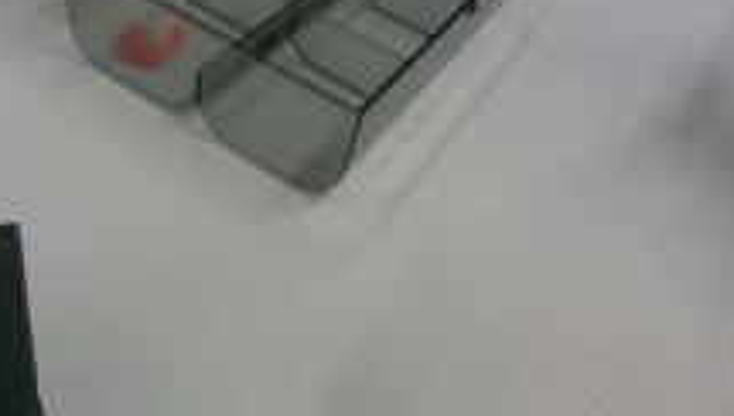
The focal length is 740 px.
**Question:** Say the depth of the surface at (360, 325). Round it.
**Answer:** 23 cm

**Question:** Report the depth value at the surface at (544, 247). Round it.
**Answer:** 27 cm

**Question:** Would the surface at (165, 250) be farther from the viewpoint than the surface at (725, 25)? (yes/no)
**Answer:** no

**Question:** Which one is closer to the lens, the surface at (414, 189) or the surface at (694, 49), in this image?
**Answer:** the surface at (414, 189)

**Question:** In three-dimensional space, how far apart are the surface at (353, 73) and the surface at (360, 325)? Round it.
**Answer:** 12 cm

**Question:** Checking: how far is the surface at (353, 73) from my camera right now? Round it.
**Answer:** 31 cm

